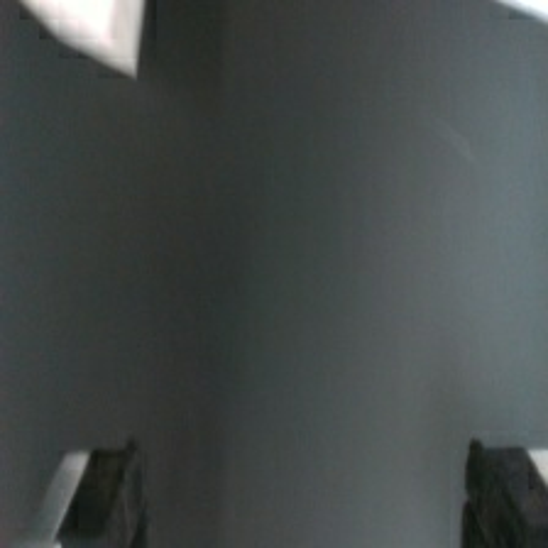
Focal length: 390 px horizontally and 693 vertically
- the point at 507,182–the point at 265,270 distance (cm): 11.0
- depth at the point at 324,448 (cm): 17.0
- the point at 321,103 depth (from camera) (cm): 16.4
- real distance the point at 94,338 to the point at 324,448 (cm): 10.1
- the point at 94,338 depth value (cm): 16.0
